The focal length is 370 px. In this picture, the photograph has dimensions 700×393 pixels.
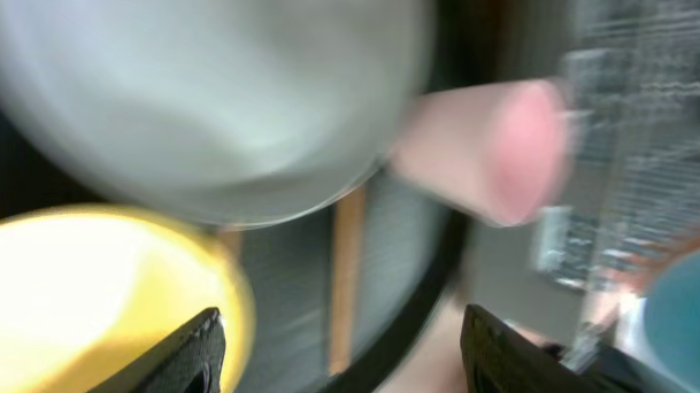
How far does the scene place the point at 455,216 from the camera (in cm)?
30.5

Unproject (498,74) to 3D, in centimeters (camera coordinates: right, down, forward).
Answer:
(11.8, -9.7, 29.6)

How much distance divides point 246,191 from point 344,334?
14.0 centimetres

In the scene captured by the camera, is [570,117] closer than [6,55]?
No

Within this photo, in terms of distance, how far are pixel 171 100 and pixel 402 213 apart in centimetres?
17.0

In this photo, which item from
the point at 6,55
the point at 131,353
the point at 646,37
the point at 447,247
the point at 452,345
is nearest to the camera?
the point at 6,55

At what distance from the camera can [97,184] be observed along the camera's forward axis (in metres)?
0.16

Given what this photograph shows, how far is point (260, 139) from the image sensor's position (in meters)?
0.19

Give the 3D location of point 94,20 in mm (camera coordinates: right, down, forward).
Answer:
(-99, -69, 142)

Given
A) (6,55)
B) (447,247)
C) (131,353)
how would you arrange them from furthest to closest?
(447,247)
(131,353)
(6,55)

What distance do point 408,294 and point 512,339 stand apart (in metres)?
0.23

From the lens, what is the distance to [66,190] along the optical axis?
0.15 m

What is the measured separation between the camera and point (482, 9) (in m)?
0.27

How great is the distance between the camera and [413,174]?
9.14 inches

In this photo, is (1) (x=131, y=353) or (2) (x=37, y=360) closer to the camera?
(2) (x=37, y=360)

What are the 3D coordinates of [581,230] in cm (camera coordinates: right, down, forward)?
(17.0, 2.5, 27.6)

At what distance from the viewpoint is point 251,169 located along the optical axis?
0.19 m

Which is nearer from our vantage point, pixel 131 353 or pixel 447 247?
pixel 131 353

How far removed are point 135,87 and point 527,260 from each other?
299 millimetres

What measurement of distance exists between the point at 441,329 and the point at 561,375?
299 mm

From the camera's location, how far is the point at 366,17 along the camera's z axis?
209 millimetres

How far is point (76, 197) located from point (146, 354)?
4.78 inches

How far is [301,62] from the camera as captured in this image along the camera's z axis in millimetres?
198
